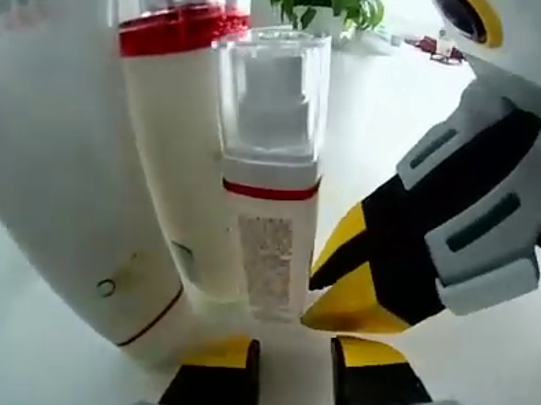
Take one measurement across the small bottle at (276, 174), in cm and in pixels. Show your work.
Actual size: about 2.8 cm
Edge pixels: (223, 174), (320, 174)
Size in pixels = 320 - 223 = 97 px
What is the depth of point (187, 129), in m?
0.08
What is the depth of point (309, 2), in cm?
68.5
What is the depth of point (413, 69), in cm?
63.1
